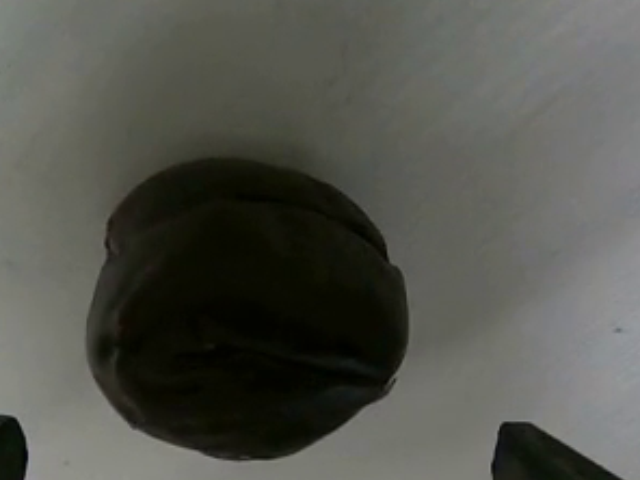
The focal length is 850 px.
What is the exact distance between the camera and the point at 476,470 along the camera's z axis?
0.250 meters

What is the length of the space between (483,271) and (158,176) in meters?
0.081

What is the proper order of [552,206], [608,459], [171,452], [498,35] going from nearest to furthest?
1. [498,35]
2. [552,206]
3. [171,452]
4. [608,459]

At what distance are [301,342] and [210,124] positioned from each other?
50 millimetres

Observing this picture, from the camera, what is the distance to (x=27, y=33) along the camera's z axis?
155 mm

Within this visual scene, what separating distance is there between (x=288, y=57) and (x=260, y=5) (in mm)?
11

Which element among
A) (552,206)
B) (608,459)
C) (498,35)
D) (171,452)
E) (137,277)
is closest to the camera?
(137,277)

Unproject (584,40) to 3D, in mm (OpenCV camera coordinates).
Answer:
(51, -38, 170)

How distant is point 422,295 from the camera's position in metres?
0.205

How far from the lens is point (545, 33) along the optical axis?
0.168 metres

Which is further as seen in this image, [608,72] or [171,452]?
[171,452]

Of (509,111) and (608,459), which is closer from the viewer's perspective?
(509,111)

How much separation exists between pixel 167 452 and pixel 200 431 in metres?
0.081

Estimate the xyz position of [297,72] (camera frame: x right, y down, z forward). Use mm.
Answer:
(-4, -31, 166)

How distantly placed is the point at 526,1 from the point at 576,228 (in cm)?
5.7

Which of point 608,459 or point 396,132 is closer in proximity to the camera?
point 396,132

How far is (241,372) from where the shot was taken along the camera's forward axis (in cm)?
14.6

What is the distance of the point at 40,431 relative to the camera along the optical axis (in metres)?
0.216

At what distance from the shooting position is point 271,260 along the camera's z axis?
0.484ft

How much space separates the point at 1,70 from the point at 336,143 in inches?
2.58

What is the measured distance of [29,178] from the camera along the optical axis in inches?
6.77

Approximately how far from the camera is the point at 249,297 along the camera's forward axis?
14.4 centimetres

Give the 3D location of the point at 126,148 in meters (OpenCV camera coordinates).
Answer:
(-0.039, -0.018, 0.171)
